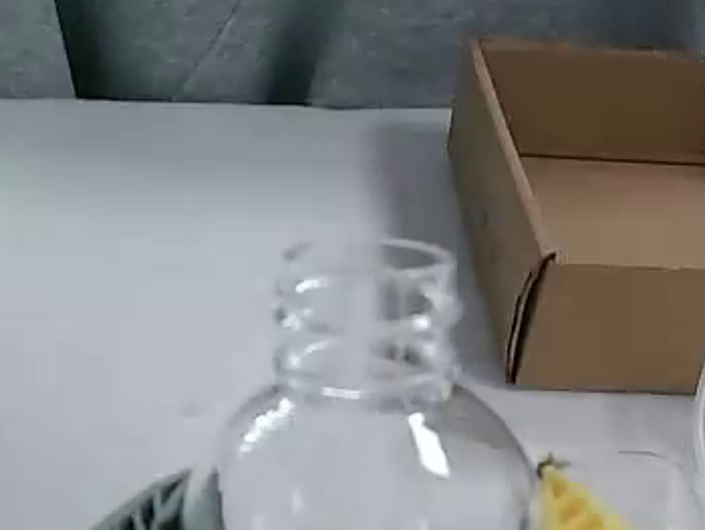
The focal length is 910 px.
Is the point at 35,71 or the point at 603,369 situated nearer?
the point at 603,369

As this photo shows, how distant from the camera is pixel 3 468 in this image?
0.850 feet

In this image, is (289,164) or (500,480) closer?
(500,480)

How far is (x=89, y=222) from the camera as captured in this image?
382 mm

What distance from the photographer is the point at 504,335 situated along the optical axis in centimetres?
32.2

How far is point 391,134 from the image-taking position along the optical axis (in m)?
0.463

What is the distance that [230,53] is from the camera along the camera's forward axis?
47.3 cm

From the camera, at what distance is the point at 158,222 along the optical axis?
15.13 inches

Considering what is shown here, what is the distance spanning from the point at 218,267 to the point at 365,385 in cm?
24.9

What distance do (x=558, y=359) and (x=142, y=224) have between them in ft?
0.595

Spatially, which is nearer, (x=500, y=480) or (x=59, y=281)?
(x=500, y=480)

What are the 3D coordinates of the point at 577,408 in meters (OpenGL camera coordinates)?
(0.075, -0.048, -0.304)

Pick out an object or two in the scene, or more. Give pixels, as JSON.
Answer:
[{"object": "clear bottle", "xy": [363, 375]}]

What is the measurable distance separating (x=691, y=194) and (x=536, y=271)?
0.610 ft

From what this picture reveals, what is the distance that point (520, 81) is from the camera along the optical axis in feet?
1.473

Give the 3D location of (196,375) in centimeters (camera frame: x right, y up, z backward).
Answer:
(-5.2, -3.7, -30.1)

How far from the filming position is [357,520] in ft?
0.367

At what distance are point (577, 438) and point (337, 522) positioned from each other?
194 millimetres
